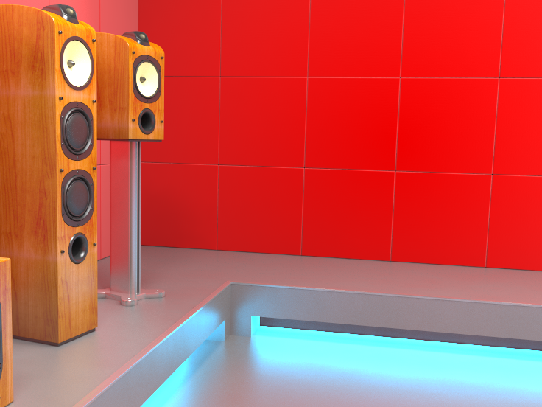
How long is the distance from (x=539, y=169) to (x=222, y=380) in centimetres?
206

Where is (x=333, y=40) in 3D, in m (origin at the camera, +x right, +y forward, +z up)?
(0.34, 3.59, 0.89)

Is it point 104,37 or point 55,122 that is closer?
point 55,122

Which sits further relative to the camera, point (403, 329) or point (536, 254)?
point (536, 254)

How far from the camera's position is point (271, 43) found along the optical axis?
3.65 m

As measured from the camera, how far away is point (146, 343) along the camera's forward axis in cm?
207

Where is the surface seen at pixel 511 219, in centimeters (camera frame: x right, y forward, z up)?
(127, 350, -8)

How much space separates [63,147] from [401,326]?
5.43 feet

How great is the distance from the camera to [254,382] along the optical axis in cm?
244

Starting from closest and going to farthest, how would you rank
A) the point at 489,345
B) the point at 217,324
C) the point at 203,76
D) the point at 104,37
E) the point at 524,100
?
the point at 104,37 → the point at 217,324 → the point at 489,345 → the point at 524,100 → the point at 203,76

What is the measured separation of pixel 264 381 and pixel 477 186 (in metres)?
1.73

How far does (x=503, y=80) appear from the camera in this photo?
345 cm

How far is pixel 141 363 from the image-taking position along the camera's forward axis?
1.93 m

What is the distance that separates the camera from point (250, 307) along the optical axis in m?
2.98

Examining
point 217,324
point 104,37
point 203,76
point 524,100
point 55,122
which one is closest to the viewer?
point 55,122

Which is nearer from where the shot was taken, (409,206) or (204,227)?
(409,206)

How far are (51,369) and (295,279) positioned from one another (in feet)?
4.91

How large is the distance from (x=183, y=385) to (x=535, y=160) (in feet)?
7.19

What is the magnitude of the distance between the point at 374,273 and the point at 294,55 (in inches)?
50.4

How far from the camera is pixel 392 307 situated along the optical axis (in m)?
2.86

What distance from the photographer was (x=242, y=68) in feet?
12.1

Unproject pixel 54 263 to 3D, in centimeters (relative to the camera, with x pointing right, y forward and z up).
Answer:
(-66, 198, -18)

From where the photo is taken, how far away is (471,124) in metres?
3.49
